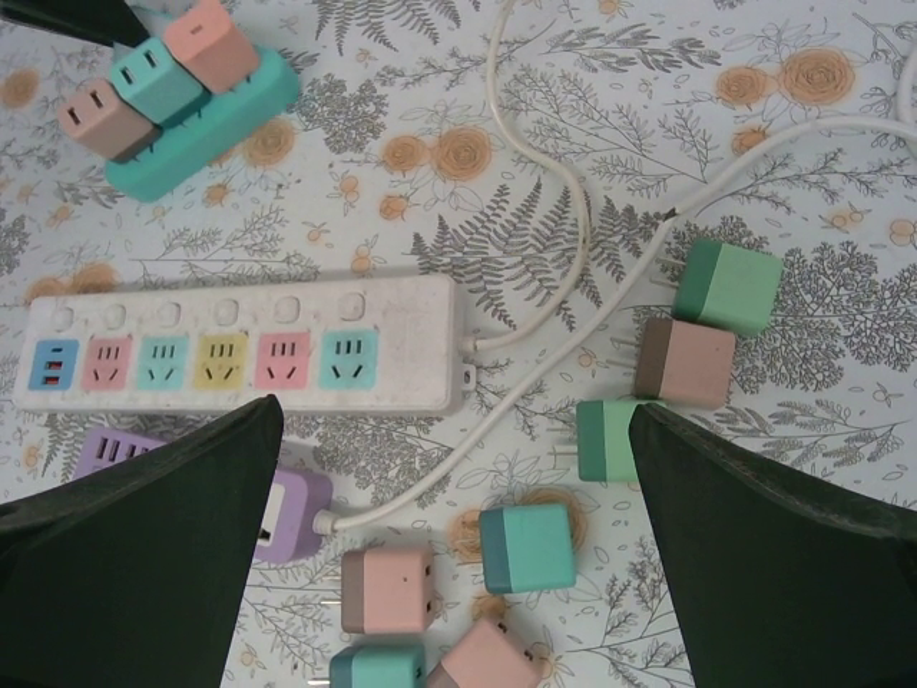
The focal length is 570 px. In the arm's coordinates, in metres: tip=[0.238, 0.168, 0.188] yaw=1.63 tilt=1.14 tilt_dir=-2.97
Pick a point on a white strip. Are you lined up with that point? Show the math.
White strip: pixel (244, 344)
Where the gripper would land if lowered vertically: (537, 456)
Error right in the picture: about -0.169 m
Error up in the picture: about 0.065 m
Picture right, in the arm's axes = (cos(yaw), sin(yaw)) = (cos(1.63), sin(1.63)) = (-0.059, 0.998)
Picture up, in the arm's axes = (-sin(yaw), cos(yaw)) = (-0.998, -0.059)
Move = error right * picture right + error up * picture up = -0.169 * (-0.059, 0.998) + 0.065 * (-0.998, -0.059) = (-0.055, -0.172) m
Target = tip + move = (0.238, 0.168) + (-0.055, -0.172) = (0.183, -0.004) m
Length of the move = sqrt((-0.055)^2 + (-0.172)^2) = 0.181 m
Lined up (within 0.02 m)? 0.181 >= 0.02, so no
